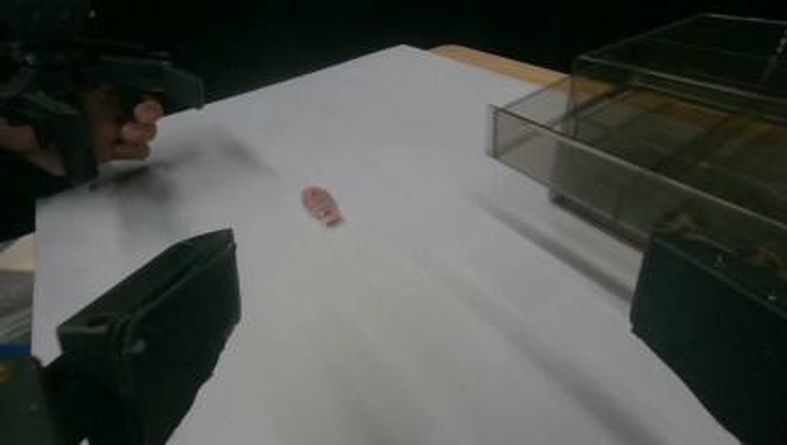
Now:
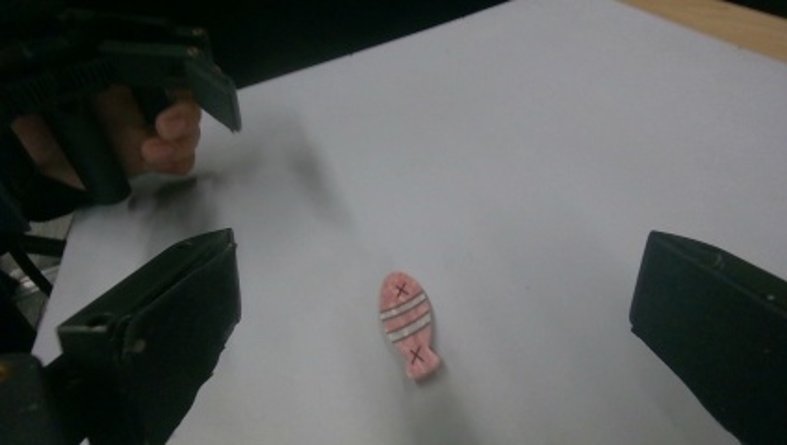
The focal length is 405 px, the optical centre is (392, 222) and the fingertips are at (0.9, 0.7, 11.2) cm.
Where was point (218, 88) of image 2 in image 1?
[189, 80]
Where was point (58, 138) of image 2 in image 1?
[43, 129]
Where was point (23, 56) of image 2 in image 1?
[56, 59]
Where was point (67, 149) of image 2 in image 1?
[56, 136]
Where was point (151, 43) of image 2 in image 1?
[134, 56]
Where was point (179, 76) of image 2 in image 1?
[154, 79]
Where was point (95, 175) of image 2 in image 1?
[77, 158]
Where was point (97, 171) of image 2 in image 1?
[79, 155]
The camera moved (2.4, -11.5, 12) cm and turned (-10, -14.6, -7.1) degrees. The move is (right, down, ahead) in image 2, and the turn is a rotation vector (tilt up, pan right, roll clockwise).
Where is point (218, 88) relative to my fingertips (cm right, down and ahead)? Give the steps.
Match in image 1: (189, 80)
Lens distortion: small
Corrected for the turn = (189, 80) rotated by (10, 14.6, 7.1) degrees = (317, -7)
Parallax in x = 317 - 218 = 99 px
Pixels from centre = 317 - 392 = -75 px
Depth = (focal length * move right - pixels from centre * move ahead) / parallax = (405 * 2.4 - (-75) * 12) / 99 = (972 - (-900)) / 99 = 1872 / 99 = 18.9 cm
Right of the camera = (x - centre x) * depth / focal length = (218 - 392) * 18.9 / 405 = -8.1 cm
Down from the camera = (y - centre y) * depth / focal length = (88 - 222) * 18.9 / 405 = -6.3 cm
Offset = (right, down, depth) - fingertips = (-8.1, -6.3, 18.9) - (0.9, 0.7, 11.2) = (-9.0, -7.0, 7.7) cm
Between the fingers? no
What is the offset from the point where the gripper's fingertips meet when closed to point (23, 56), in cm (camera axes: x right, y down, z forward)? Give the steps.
Match in image 1: (56, 59)
Lens distortion: small
Corrected for the turn = (56, 59) rotated by (10, 14.6, 7.1) degrees = (205, -29)
Parallax in x = 205 - 23 = 182 px
Pixels from centre = 205 - 392 = -187 px
Depth = (focal length * move right - pixels from centre * move ahead) / parallax = (405 * 2.4 - (-187) * 12) / 182 = (972 - (-2244)) / 182 = 3216 / 182 = 17.7 cm
Right of the camera: about -16.3 cm
Down from the camera: about -7.3 cm
Offset = (right, down, depth) - fingertips = (-16.3, -7.3, 17.7) - (0.9, 0.7, 11.2) = (-17.2, -8.0, 6.5) cm
Between the fingers? no
